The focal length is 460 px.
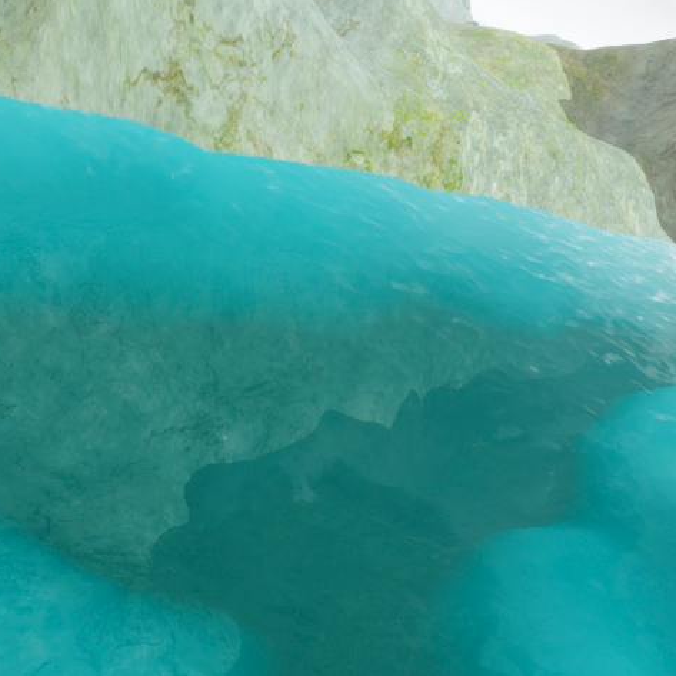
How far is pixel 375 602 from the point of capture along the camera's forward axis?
41.0 ft

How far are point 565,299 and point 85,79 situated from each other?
25470 mm

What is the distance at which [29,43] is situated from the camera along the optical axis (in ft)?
54.6

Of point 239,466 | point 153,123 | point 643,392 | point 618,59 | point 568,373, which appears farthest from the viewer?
point 618,59

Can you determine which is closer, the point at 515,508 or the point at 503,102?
the point at 515,508

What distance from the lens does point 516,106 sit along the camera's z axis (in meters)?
28.9

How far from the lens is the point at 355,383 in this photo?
762 inches

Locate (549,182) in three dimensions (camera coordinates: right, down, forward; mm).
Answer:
(12865, -9397, 28480)

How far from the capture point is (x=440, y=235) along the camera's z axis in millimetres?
24608

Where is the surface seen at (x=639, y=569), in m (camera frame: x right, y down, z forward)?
(8.26, 6.37, 12.25)

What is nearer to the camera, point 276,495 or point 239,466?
point 276,495

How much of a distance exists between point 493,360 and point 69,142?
22.0 meters

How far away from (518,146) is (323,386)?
19335 mm

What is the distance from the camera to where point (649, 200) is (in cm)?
3303

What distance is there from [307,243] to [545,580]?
1495 centimetres

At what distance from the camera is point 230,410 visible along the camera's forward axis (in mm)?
16963

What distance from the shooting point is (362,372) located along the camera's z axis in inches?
773

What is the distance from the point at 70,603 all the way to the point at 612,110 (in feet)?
155

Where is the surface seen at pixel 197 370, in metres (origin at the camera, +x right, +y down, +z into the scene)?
(-5.37, 1.30, 17.43)

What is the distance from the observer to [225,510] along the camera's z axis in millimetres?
15718

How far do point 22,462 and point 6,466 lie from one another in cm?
63

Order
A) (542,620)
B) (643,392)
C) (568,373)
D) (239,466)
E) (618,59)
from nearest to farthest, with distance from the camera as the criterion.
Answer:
1. (542,620)
2. (239,466)
3. (643,392)
4. (568,373)
5. (618,59)

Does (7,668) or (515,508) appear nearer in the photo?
(7,668)
